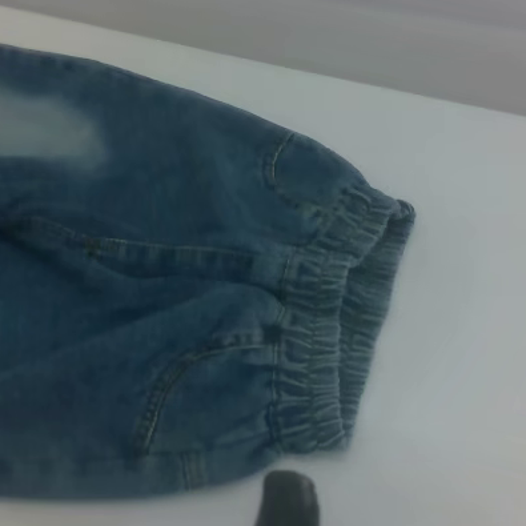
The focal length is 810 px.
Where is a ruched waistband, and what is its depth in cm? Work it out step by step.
Pixel: (317, 336)
Edge pixels: (285, 306), (377, 333)
Size in pixels = sqrt((377 - 285)**2 + (333 - 306)**2) = 96 px
Actual size ~ 6.4 cm
Depth = focal length * actual size / size in pixels = 810 * 6.4 / 96 = 54.0 cm
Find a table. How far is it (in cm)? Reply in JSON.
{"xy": [525, 381], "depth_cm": 52.4}
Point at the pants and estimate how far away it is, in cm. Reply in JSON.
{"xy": [72, 304], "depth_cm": 53.9}
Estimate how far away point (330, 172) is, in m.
0.625
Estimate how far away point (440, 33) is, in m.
0.769
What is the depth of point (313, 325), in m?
0.515
